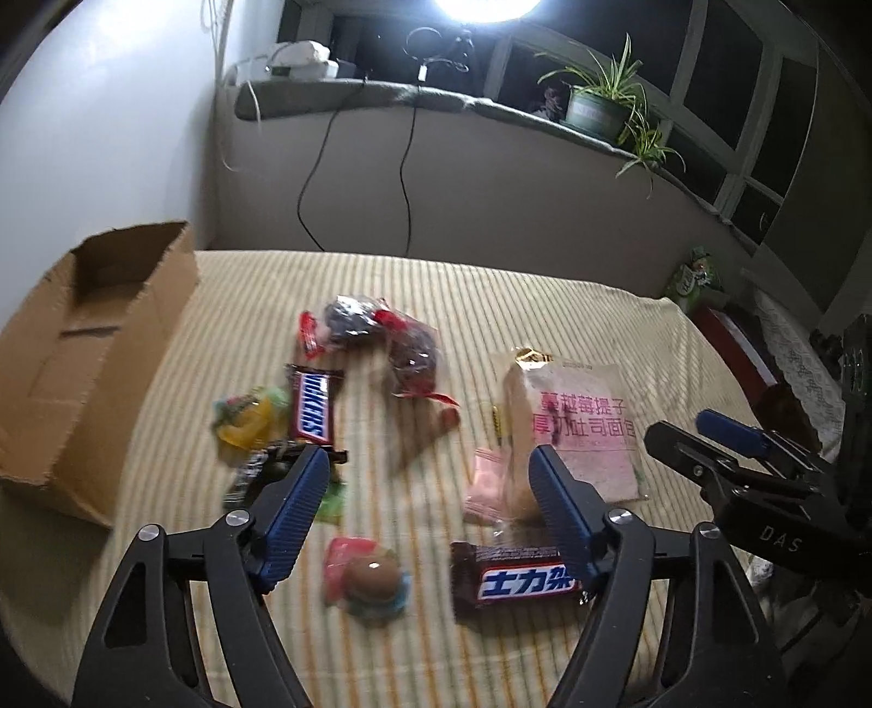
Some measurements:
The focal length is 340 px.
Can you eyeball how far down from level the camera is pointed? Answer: 43°
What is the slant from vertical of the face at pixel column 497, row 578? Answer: 80°
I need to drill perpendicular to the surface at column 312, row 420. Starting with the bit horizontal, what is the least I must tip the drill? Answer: 86°
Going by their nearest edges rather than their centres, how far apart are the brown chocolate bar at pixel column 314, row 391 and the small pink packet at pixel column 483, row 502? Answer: 0.079 m
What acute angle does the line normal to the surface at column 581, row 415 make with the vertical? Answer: 12°
